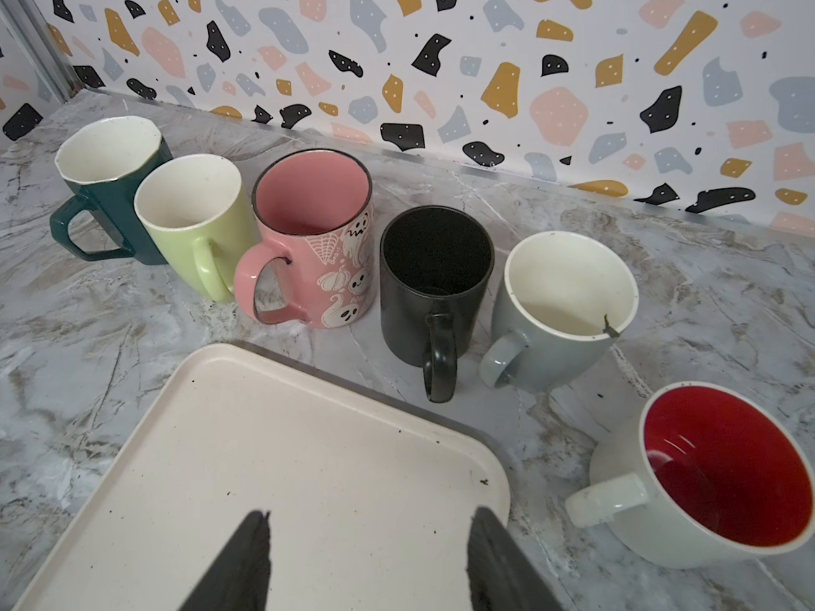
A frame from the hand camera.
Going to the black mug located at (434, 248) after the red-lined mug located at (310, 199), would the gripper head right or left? right
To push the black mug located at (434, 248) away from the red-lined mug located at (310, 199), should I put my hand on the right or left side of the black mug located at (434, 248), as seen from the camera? left
